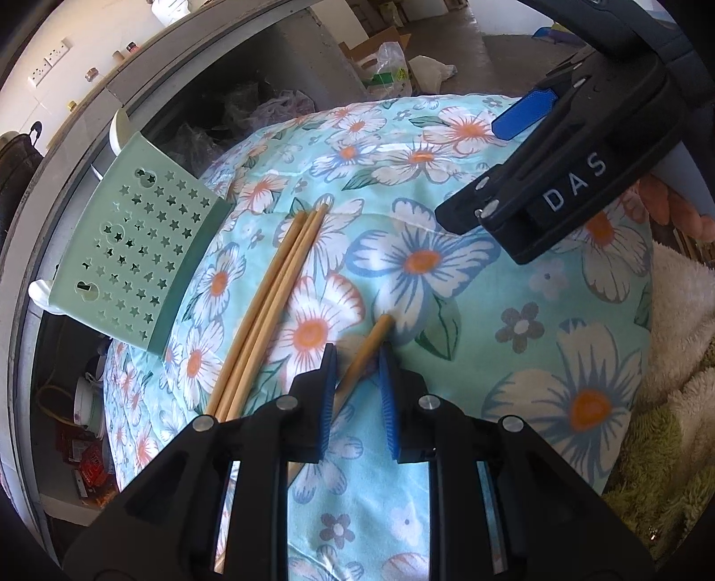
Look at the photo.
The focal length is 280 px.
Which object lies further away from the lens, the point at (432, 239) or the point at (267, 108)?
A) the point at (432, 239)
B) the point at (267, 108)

B)

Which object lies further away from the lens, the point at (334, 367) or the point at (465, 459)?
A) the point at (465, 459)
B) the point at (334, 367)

B)

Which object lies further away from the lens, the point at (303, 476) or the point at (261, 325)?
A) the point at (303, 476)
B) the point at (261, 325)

B)

